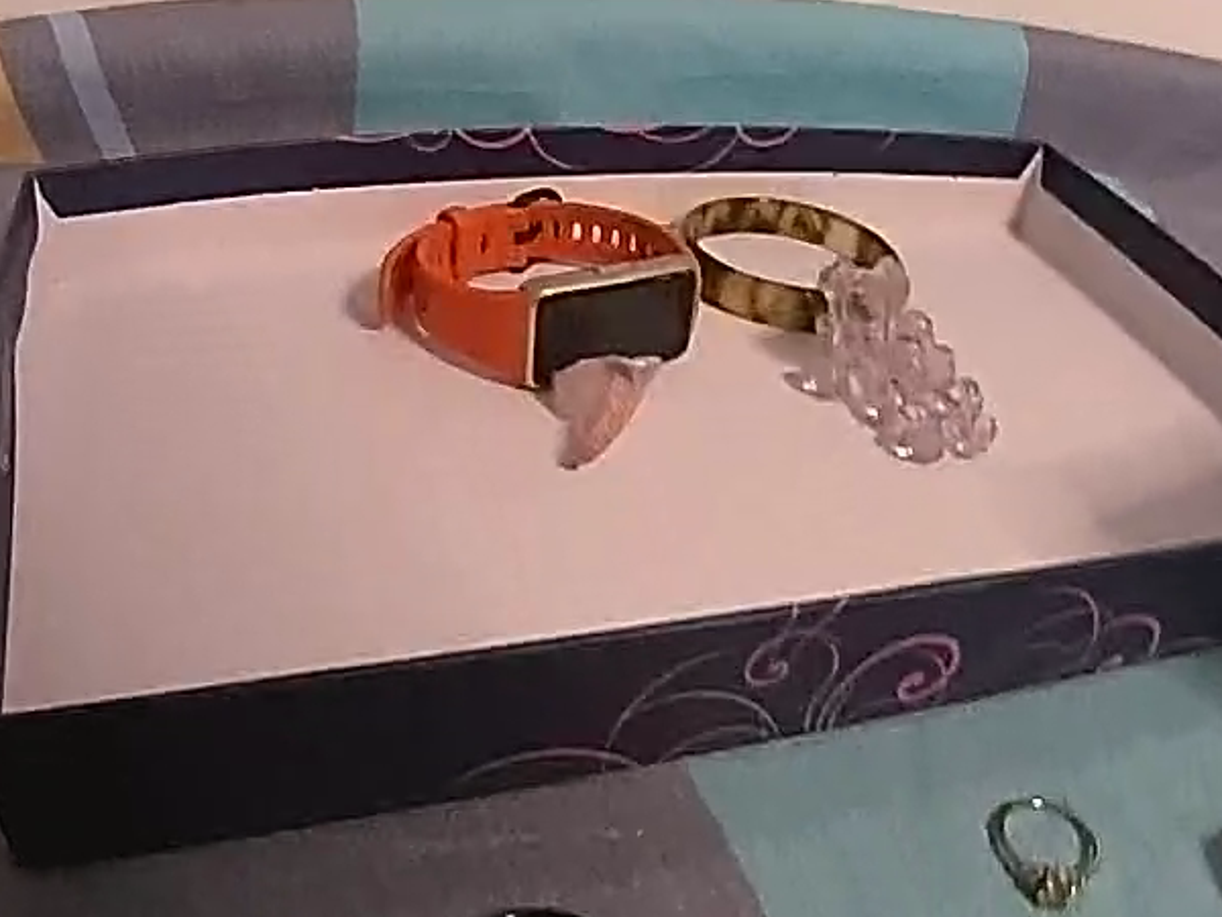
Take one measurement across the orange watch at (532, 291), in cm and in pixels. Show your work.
Real span ≈ 7.3 cm
Edges: (375, 291), (697, 291)
Span in pixels = 697 − 375 = 322 px
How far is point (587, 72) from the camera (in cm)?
37.9
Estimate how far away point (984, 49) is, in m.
0.423
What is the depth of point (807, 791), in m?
0.197
